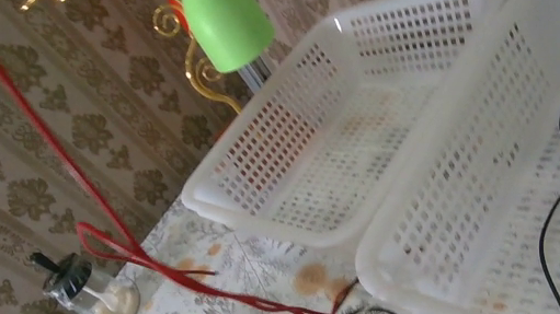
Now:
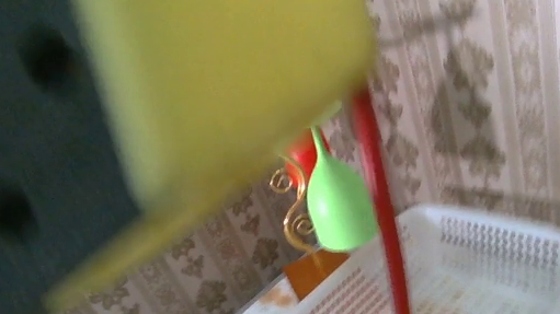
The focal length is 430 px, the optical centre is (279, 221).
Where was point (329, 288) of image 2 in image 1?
[244, 122]
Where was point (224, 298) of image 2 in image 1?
[164, 186]
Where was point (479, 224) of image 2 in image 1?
[387, 13]
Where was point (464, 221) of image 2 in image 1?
[372, 16]
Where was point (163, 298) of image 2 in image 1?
[96, 197]
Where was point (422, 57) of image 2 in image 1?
out of view
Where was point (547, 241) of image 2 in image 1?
[456, 1]
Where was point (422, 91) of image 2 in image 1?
out of view
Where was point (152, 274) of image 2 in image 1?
[75, 174]
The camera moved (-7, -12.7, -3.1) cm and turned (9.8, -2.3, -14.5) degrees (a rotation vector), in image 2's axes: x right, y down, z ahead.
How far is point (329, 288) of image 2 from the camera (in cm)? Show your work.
In image 1: (244, 122)
Lens distortion: small
With the camera's turn undone = (244, 122) rotated by (-9.8, 2.3, 14.5) degrees = (278, 193)
Shift in y = 193 - 288 = -95 px
Pixels from centre = 193 - 221 = -28 px
Depth = (focal length * move down - pixels from centre * move ahead) / shift = (430 * (-12.7) - (-28) * (-3.1)) / (-95) = (-5461 - 86.8) / (-95) = -5547.8 / (-95) = 58.4 cm
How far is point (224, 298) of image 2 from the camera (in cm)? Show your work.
In image 1: (164, 186)
Lens distortion: small
With the camera's turn undone = (164, 186) rotated by (-9.8, 2.3, 14.5) degrees = (186, 234)
Shift in y = 234 - 298 = -64 px
Pixels from centre = 234 - 221 = 13 px
Depth = (focal length * move down - pixels from centre * move ahead) / shift = (430 * (-12.7) - 13 * (-3.1)) / (-64) = (-5461 - (-40.3)) / (-64) = -5420.7 / (-64) = 84.7 cm
